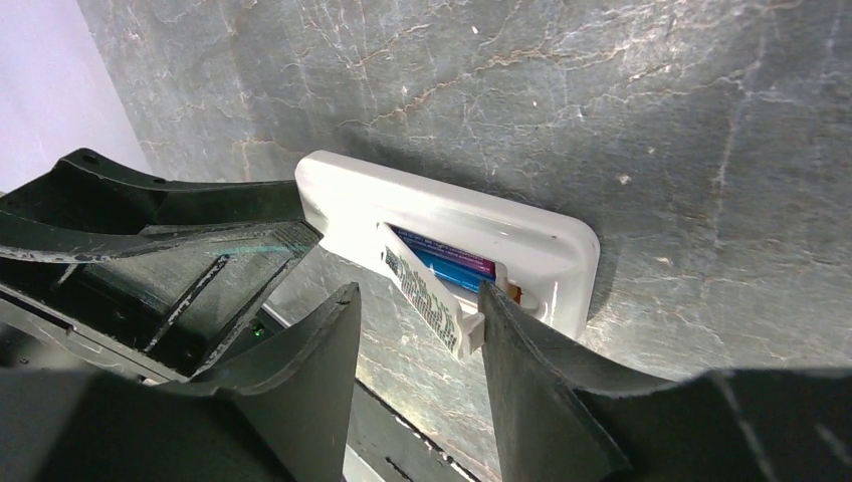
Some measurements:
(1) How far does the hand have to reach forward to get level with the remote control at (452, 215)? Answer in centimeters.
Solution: 2.0 centimeters
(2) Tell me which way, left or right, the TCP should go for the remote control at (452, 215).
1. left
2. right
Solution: 2.
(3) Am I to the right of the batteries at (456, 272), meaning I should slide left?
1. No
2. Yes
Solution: 1.
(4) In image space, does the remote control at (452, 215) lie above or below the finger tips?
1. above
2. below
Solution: 1.
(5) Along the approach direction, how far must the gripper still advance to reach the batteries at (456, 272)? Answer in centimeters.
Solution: 0.8 centimeters
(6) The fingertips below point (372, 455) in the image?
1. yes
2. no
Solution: 2.
